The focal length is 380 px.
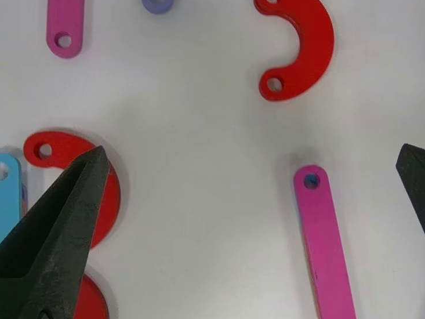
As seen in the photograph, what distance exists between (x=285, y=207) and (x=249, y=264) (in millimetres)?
39

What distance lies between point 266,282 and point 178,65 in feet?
0.45

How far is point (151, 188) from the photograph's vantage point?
21.5cm

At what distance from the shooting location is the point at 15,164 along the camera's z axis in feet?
0.66

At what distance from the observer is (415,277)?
0.721 ft

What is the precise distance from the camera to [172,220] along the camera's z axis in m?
0.21

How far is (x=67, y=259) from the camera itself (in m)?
0.09

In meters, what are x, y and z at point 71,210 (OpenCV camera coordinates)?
(-0.034, 0.012, 0.090)

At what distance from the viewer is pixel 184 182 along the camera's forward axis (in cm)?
21.6

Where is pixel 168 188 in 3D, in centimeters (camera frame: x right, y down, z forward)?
(-2.5, 1.7, 21.5)

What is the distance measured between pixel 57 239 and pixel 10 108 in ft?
0.52

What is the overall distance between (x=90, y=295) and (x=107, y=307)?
14 mm

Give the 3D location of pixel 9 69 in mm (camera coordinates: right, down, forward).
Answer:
(-113, -50, 213)

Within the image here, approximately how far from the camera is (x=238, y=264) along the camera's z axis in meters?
0.22

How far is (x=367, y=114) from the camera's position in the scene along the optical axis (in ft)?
0.72

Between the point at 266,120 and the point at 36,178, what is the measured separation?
135 millimetres

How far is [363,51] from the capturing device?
222mm

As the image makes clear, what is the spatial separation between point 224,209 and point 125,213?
0.06 metres
